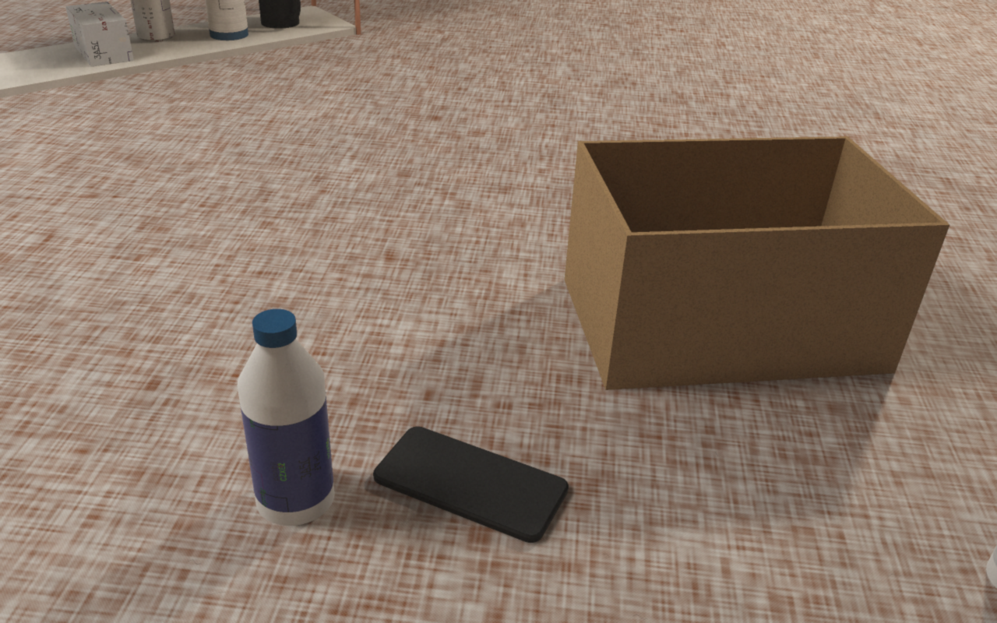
- What depth would a depth sensor at the camera report for the bottle at pixel x=286, y=424? A rough figure will do.
- 64cm
- How far from the camera would you say the phone at pixel x=473, y=483 is? A rough figure will do.
- 73cm
- If I'm looking through this camera, how far away is point x=635, y=303? A rough figure will do.
- 80cm
- What's the distance from my viewpoint to point x=677, y=281? A rough figure will do.
- 79cm
- What's the range from the camera to point x=589, y=307? A rough figure will do.
- 90cm
- In this image, which is closer: point x=732, y=195 or point x=776, y=135?
- point x=732, y=195
- Need depth of point x=209, y=357 from the camera. A rough figure will do.
- 87cm
